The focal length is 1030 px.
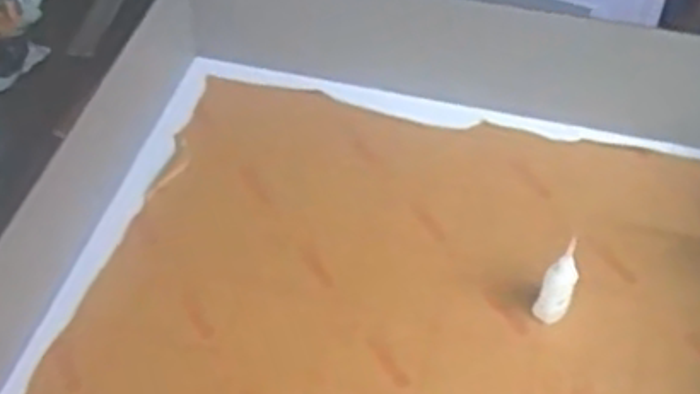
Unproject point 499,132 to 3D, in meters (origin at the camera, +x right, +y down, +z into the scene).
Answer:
(0.172, -0.075, 1.229)

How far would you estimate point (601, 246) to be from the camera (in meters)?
1.11

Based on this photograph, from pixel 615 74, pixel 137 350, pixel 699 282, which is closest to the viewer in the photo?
pixel 137 350

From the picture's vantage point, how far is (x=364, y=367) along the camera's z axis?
3.289ft

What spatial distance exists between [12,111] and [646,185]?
73.7 cm

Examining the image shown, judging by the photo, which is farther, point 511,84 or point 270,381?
point 511,84

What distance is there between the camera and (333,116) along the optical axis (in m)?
1.24

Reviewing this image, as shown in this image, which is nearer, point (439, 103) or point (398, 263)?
point (398, 263)

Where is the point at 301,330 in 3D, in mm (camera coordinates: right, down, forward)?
(-49, 134, 1030)

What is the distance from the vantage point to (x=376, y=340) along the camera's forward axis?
40.60 inches

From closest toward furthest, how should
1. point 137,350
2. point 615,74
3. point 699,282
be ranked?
point 137,350 → point 699,282 → point 615,74

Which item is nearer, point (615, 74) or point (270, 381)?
point (270, 381)

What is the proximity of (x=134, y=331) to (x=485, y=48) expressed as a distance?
0.53 metres

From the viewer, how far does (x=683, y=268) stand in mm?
1102

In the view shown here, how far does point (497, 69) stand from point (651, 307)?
0.34 metres

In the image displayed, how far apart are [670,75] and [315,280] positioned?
459mm

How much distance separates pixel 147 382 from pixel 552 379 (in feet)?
1.26

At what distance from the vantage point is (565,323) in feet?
3.41

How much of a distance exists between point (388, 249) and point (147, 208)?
26.4 cm

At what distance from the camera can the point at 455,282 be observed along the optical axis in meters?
1.08

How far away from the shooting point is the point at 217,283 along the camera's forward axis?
3.457 ft

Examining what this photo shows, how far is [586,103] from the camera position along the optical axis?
1220 mm

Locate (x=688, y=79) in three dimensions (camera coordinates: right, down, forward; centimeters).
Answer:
(37.0, -12.9, 118.4)
